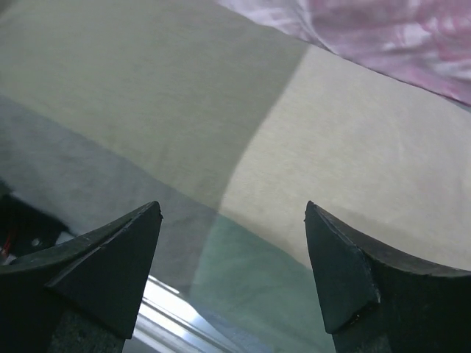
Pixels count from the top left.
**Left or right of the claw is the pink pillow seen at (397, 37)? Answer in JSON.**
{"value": "right"}

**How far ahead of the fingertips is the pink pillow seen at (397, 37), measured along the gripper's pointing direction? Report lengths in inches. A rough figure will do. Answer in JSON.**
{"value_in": 12}

